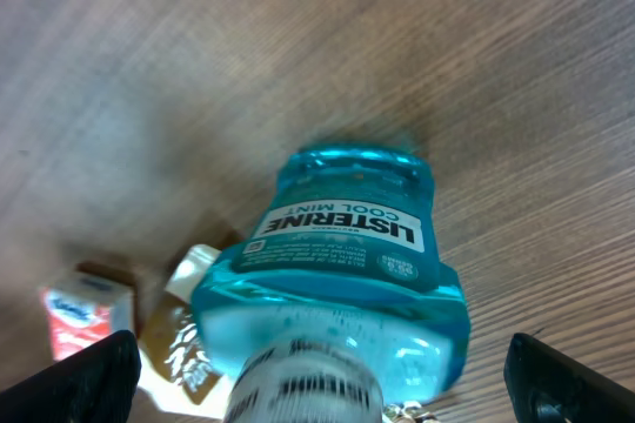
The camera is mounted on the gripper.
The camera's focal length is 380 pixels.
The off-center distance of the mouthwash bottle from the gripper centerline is 2mm right.
